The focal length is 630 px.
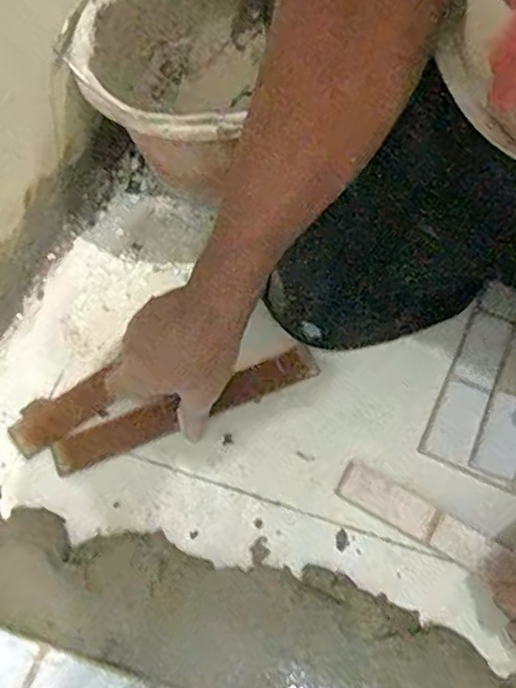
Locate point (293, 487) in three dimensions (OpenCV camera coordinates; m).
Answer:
(0.031, 0.125, 0.547)

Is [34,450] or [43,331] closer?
[34,450]

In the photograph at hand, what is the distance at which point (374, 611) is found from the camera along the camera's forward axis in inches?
19.00

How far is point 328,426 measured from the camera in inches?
22.45

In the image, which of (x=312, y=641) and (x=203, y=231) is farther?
(x=203, y=231)

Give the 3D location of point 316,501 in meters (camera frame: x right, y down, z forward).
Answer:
(0.051, 0.136, 0.540)

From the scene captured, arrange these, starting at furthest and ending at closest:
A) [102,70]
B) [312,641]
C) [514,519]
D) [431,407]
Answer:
1. [102,70]
2. [431,407]
3. [514,519]
4. [312,641]

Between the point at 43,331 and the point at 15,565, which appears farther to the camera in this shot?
the point at 43,331

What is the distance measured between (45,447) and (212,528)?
0.16 m

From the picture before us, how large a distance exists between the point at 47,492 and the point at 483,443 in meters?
0.38

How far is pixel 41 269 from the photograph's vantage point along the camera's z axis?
0.65 m

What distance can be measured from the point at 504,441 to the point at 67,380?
40.2cm

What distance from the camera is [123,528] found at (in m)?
0.53

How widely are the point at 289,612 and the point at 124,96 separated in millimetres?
535

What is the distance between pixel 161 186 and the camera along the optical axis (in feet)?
2.31

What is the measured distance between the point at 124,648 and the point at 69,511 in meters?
0.12

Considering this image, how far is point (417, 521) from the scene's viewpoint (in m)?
0.52

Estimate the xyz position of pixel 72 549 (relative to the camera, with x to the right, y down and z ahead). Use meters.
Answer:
(-0.151, 0.169, 0.516)

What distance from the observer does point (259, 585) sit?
500mm

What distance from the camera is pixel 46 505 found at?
1.760 ft

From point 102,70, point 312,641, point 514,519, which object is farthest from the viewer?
point 102,70

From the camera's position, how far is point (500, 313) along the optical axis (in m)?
0.61

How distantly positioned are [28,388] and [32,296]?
0.10m
